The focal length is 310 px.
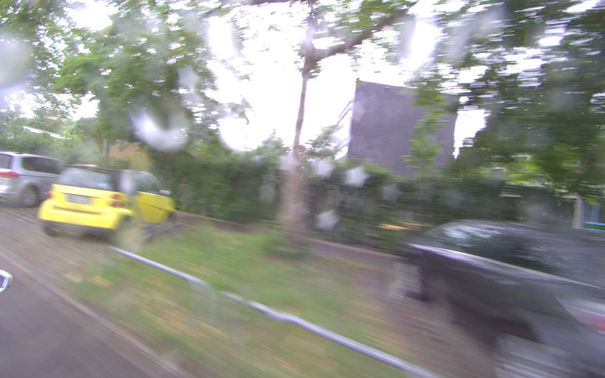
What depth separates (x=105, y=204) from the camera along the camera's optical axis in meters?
6.04

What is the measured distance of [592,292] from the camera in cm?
225

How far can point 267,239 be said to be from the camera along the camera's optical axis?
5808mm

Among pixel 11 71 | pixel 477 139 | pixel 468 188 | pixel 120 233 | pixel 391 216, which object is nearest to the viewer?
pixel 120 233

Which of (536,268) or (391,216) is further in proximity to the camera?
(391,216)

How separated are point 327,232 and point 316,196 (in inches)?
45.4

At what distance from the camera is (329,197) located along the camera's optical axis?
9625 millimetres

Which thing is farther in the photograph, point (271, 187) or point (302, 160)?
point (271, 187)

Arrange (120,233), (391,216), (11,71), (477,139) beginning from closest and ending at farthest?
(120,233)
(477,139)
(391,216)
(11,71)

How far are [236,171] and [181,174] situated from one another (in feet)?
9.25

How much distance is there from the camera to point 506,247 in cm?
311

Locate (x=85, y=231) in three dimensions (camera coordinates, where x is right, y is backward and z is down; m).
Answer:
(-4.13, -5.89, 0.63)

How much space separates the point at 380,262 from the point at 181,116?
1332cm

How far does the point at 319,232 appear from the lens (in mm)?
9875

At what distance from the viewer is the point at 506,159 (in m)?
7.88

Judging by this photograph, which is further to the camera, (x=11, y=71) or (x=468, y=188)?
(x=11, y=71)

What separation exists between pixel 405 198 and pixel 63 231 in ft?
25.9

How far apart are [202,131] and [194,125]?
63cm

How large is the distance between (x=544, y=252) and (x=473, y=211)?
17.0 feet

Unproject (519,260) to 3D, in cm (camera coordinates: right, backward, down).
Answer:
(212, -306, 59)

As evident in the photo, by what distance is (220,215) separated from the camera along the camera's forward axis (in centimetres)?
1183

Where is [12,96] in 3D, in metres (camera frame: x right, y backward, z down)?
(-24.13, -25.73, -8.05)

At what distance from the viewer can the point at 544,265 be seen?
8.86ft
